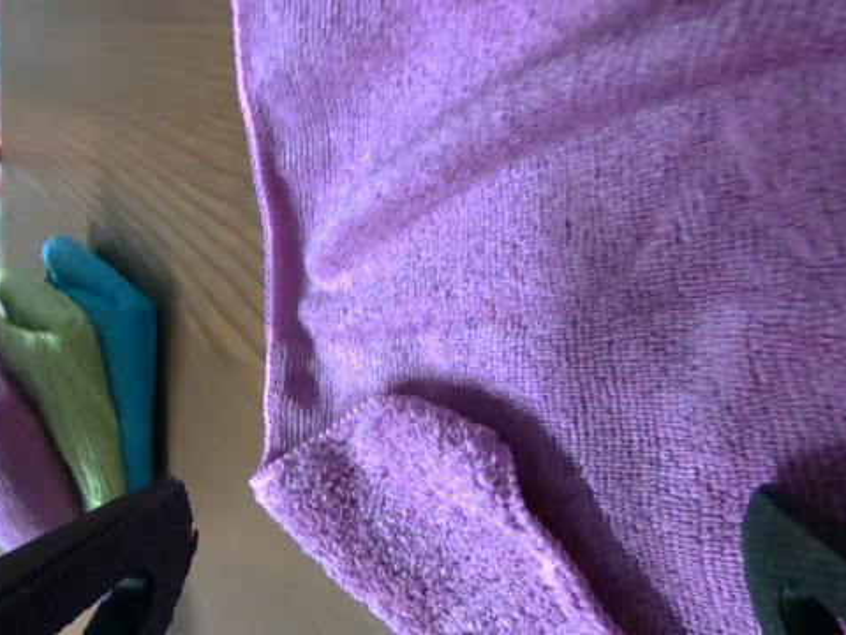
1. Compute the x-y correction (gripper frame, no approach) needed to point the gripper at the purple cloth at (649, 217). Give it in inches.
Shift 1.4 in to the right and 1.7 in up.
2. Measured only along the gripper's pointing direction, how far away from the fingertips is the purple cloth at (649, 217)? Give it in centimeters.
That'd be 3.8 cm.
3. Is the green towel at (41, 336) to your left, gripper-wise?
Yes
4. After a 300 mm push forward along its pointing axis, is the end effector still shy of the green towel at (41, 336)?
No
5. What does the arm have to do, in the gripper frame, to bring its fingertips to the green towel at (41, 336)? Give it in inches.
The fingertips will meet the green towel at (41, 336) after a gripper-frame move of 8.0 in to the left, 2.0 in down and 6.7 in forward.
